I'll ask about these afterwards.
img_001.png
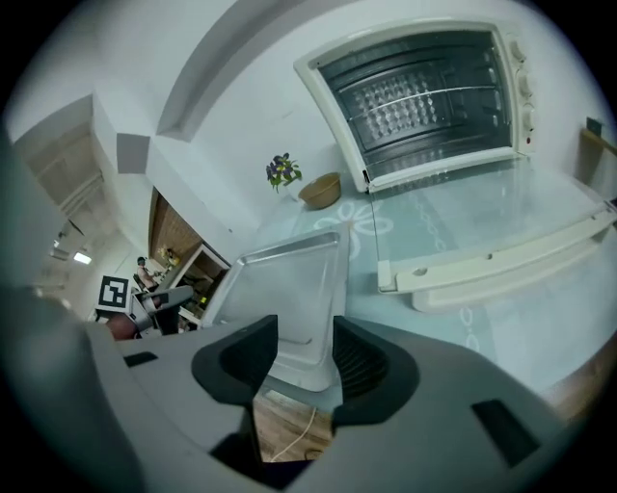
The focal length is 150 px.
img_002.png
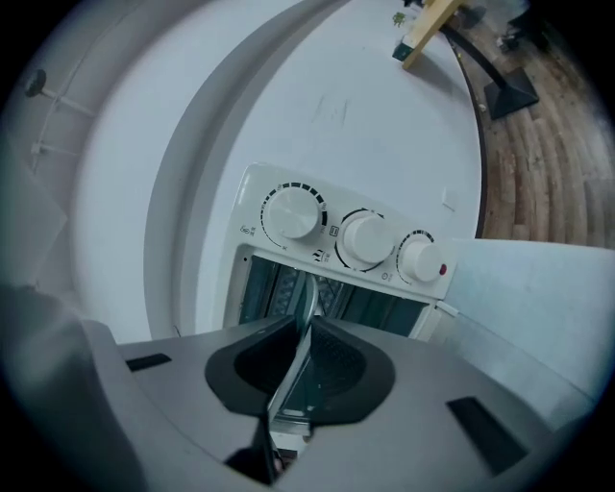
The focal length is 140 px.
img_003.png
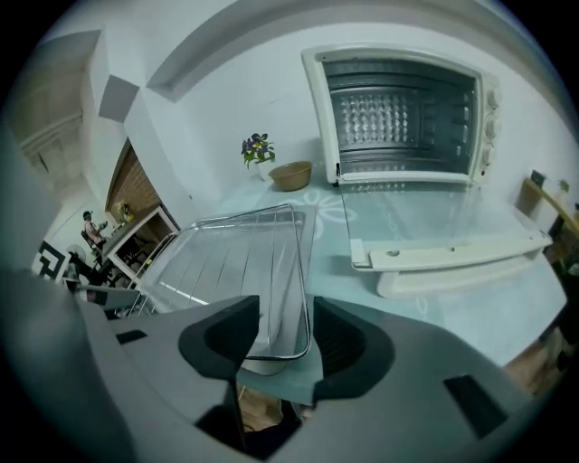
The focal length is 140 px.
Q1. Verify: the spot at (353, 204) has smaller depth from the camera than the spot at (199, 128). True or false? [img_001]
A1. true

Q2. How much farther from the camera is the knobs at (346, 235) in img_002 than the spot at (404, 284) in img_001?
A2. 2.5 centimetres

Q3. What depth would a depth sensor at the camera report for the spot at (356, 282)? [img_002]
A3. 12.5 centimetres

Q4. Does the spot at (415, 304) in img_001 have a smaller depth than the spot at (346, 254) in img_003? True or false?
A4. true

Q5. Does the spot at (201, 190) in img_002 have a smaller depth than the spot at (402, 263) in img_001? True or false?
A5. false

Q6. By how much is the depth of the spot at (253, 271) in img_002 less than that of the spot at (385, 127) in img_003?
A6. 18.3 centimetres

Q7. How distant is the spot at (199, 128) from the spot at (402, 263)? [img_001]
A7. 102.7 centimetres

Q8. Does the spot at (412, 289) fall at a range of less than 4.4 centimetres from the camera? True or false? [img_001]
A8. false

